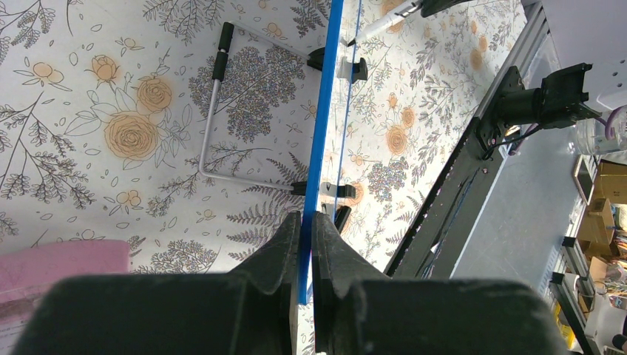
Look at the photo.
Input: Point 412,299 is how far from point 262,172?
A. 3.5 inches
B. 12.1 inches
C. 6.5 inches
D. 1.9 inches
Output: B.
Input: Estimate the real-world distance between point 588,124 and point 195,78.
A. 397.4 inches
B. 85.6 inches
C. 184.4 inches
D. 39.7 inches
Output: D.
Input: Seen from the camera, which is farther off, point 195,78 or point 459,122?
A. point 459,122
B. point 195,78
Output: A.
